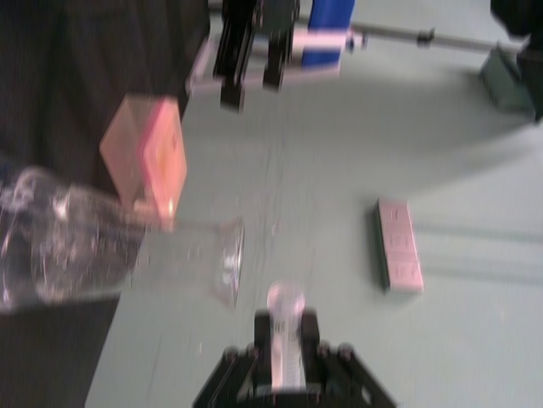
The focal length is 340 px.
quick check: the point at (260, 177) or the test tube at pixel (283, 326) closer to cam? The test tube at pixel (283, 326)
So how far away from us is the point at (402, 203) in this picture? 93.1 cm
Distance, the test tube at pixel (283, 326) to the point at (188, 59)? 54.2 cm
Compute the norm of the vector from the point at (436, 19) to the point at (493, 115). 69.6 cm
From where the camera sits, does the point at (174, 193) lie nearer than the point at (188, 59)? Yep
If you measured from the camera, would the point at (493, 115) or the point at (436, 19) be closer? The point at (493, 115)
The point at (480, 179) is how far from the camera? 105.2 cm
